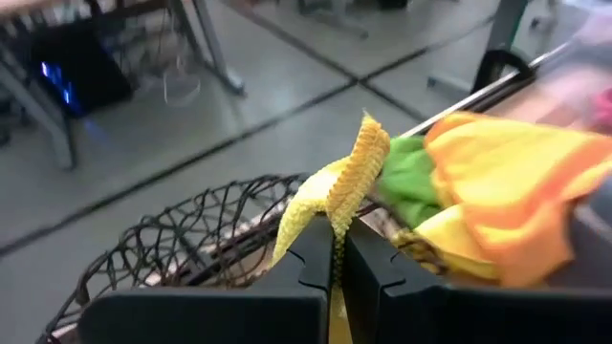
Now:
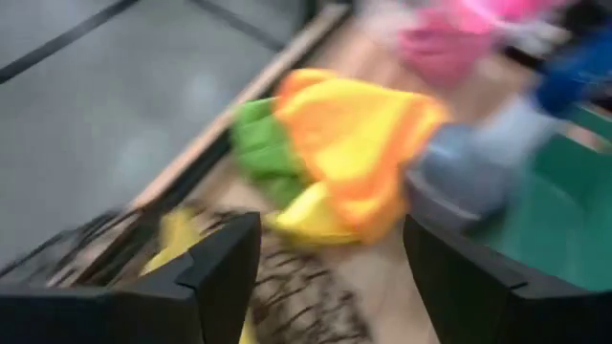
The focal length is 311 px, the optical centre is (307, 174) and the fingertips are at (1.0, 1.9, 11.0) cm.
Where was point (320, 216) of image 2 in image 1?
[452, 236]
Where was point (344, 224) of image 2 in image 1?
[479, 249]
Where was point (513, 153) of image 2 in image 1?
out of view
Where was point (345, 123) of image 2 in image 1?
[497, 156]
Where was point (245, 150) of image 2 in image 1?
[388, 174]
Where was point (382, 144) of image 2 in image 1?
[541, 176]
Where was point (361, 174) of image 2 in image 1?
[509, 203]
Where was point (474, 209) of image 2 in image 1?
out of view
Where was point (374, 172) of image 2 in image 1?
[527, 203]
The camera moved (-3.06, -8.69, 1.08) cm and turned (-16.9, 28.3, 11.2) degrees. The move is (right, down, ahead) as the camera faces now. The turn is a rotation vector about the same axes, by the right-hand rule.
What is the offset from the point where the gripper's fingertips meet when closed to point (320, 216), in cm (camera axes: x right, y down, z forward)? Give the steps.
In image 1: (452, 236)
Lens distortion: small
With the camera's turn undone = (452, 236) rotated by (16.9, -28.3, -11.2) degrees = (288, 129)
Parallax in y = 129 − 216 = -87 px
Pixels from centre = 129 − 174 = -45 px
Depth = (focal length × move down − pixels from centre × move ahead) / parallax = (311 × (-8.69) − (-45) × 1.08) / (-87) = (-2702.59 − (-48.6)) / (-87) = -2653.99 / (-87) = 30.5 cm
Right of the camera = (x − centre x) × depth / focal length = (320 − 307) × 30.5 / 311 = 1.3 cm
Down from the camera = (y − centre y) × depth / focal length = (216 − 174) × 30.5 / 311 = 4.1 cm
Offset = (right, down, depth) − fingertips = (1.3, 4.1, 30.5) − (1.0, 1.9, 11.0) = (0.3, 2.2, 19.5) cm
Would the fingertips close on that exact spot? no
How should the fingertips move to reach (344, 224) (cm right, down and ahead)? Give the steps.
In image 1: (479, 249)
Lens distortion: small
With the camera's turn undone = (479, 249) rotated by (16.9, -28.3, -11.2) degrees = (310, 135)
Parallax in y = 135 − 224 = -89 px
Pixels from centre = 135 − 174 = -39 px
Depth = (focal length × move down − pixels from centre × move ahead) / parallax = (311 × (-8.69) − (-39) × 1.08) / (-89) = (-2702.59 − (-42.12)) / (-89) = -2660.47 / (-89) = 29.9 cm
Right of the camera = (x − centre x) × depth / focal length = (344 − 307) × 29.9 / 311 = 3.6 cm
Down from the camera = (y − centre y) × depth / focal length = (224 − 174) × 29.9 / 311 = 4.8 cm
Offset = (right, down, depth) − fingertips = (3.6, 4.8, 29.9) − (1.0, 1.9, 11.0) = (2.6, 2.9, 18.9) cm
Would the fingertips close on that exact spot? no
